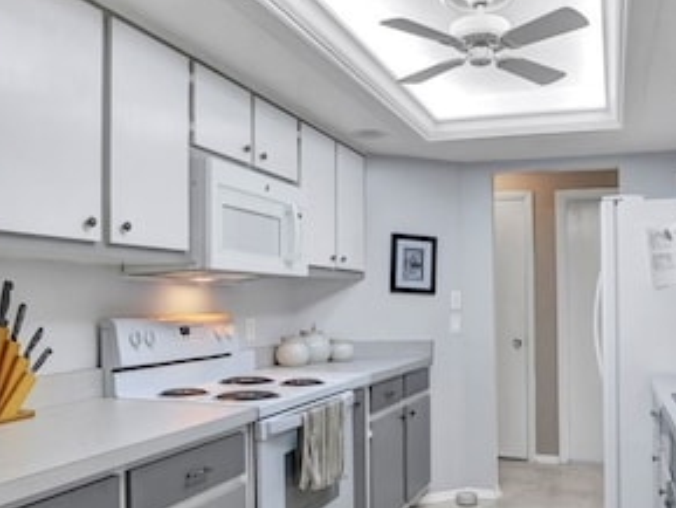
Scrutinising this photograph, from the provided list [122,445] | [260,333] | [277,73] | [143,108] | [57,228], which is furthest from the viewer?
[260,333]

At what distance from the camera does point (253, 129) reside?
9.47ft

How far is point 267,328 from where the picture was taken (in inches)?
142

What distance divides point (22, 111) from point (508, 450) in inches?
164

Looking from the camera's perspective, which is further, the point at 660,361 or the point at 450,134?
the point at 450,134

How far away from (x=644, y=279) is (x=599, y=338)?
0.35 metres

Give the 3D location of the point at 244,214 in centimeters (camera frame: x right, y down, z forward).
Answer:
(-36, -15, 268)

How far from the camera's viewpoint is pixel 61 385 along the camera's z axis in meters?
2.24

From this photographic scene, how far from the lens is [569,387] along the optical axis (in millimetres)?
4808

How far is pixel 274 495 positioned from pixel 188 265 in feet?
2.81

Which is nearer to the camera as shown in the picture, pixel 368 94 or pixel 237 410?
pixel 237 410

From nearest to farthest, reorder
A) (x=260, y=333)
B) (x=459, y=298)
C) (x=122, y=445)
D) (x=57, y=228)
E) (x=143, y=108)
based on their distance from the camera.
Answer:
(x=122, y=445) < (x=57, y=228) < (x=143, y=108) < (x=260, y=333) < (x=459, y=298)

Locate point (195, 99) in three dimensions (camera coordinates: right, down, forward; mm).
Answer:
(-504, -549, 2520)

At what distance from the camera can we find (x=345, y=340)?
157 inches

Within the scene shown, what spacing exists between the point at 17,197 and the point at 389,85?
1732 millimetres

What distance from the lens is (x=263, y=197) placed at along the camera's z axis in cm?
281

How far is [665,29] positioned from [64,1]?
183 centimetres

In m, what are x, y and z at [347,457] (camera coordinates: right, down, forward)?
(0.05, 0.88, 2.84)

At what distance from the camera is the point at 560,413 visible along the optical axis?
482cm

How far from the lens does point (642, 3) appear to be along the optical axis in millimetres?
1992

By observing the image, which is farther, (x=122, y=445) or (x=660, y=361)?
(x=660, y=361)

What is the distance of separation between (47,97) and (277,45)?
83 centimetres

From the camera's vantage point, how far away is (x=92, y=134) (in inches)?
80.9
